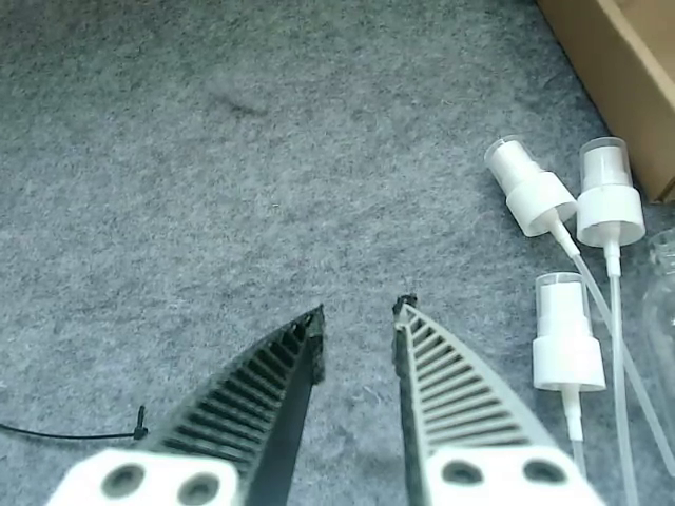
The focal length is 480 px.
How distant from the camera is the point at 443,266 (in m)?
0.207

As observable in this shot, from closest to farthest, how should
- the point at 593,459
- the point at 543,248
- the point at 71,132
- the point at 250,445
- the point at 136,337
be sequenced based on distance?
1. the point at 250,445
2. the point at 593,459
3. the point at 543,248
4. the point at 136,337
5. the point at 71,132

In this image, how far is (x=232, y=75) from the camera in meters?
0.273

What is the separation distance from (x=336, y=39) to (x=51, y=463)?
0.253m

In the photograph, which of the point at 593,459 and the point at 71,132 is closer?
the point at 593,459

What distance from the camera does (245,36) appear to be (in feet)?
0.928

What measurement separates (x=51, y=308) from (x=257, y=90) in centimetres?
15.6

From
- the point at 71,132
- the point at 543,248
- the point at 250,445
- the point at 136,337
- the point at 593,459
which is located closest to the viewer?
the point at 250,445

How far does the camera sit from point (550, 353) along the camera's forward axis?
0.172m

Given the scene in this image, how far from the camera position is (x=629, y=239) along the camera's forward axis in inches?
7.33

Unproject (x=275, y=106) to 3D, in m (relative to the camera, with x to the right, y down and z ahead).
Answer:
(-0.033, -0.079, 0.258)

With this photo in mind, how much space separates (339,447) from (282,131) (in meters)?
0.157

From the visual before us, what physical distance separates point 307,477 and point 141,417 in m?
0.077

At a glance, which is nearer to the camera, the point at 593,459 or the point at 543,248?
the point at 593,459

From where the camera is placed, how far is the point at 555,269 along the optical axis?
0.197 m

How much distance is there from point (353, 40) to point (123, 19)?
0.514ft

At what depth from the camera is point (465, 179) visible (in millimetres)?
221

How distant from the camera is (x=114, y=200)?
25.5 cm

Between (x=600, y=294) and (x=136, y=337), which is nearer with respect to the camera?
(x=600, y=294)

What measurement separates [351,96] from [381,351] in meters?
0.135

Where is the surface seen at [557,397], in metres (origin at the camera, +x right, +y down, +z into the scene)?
(0.082, 0.055, 0.179)

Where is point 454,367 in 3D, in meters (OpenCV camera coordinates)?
(0.026, 0.025, 0.105)

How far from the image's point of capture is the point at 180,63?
28.4 cm
